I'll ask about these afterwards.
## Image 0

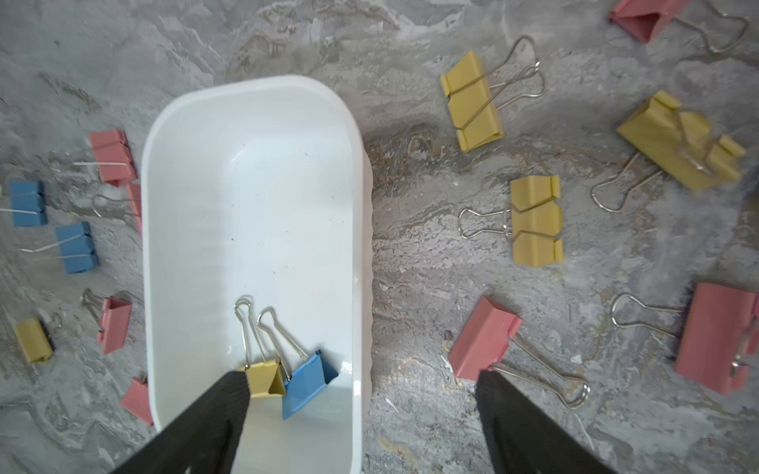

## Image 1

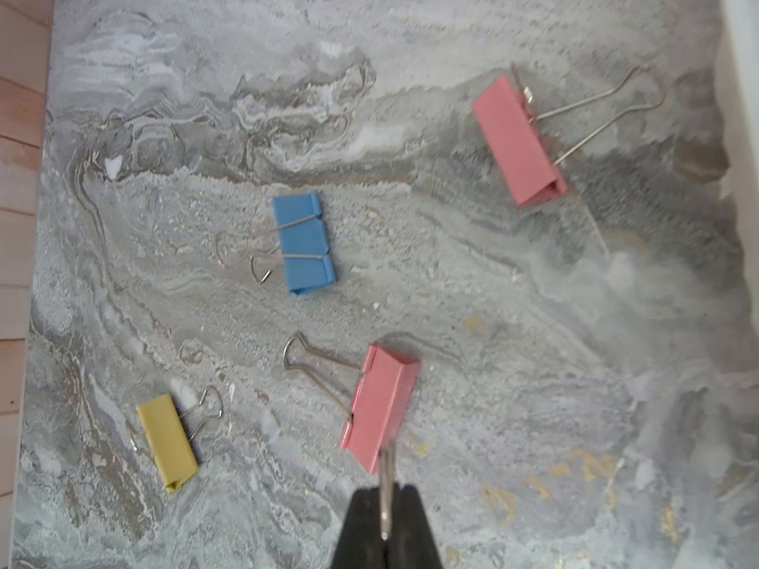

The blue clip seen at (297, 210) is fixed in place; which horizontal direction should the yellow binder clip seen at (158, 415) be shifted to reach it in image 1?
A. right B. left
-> A. right
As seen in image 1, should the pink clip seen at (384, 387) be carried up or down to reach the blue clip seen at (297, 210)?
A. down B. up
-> B. up
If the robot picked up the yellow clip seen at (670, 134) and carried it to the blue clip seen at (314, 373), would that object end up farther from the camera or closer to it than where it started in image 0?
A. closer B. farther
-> B. farther
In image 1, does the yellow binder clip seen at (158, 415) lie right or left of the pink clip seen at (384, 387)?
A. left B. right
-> A. left
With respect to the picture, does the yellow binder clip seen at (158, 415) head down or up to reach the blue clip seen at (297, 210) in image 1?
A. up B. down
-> A. up
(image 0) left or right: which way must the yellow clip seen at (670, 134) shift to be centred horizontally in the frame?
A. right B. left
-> B. left
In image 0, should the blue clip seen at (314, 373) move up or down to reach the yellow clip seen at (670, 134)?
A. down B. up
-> B. up
